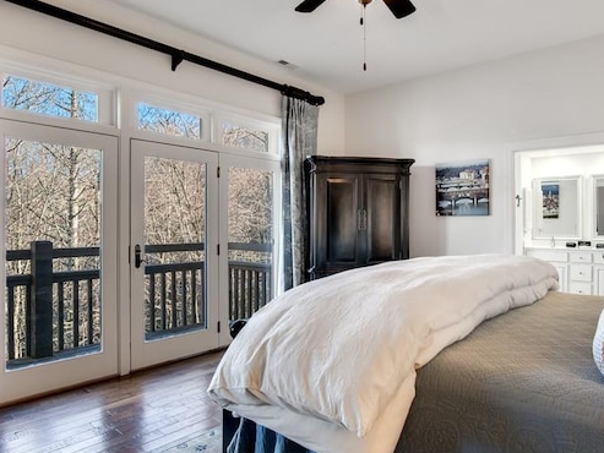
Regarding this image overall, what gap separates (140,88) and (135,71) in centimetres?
13

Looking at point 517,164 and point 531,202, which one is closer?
point 517,164

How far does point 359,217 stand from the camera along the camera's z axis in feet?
14.1

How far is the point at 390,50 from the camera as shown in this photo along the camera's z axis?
3901 millimetres

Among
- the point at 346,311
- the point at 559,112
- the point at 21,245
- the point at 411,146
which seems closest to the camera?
the point at 346,311

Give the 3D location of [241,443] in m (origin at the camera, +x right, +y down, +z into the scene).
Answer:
(-0.23, 0.84, 1.60)

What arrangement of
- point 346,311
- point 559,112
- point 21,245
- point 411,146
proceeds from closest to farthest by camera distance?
point 346,311
point 21,245
point 559,112
point 411,146

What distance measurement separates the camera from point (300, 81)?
473 centimetres

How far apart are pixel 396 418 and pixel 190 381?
2.53 meters

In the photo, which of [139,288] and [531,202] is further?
[531,202]

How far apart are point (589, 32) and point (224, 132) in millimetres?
3407

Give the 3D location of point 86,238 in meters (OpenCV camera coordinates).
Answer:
(-1.63, 0.09, 3.27)

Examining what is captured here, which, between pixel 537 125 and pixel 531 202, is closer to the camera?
pixel 537 125

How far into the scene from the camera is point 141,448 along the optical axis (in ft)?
7.38

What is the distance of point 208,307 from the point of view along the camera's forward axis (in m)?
3.95

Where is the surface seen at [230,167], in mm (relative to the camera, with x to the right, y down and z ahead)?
(-686, -581, 4109)

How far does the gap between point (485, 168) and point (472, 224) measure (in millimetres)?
598

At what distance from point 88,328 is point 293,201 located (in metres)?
2.17

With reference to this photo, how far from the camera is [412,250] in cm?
470

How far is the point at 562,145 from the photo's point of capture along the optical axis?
3.58m

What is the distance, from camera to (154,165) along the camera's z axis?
3.62 m

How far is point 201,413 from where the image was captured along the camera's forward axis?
2.66m

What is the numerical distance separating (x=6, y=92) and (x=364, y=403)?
3.14 metres
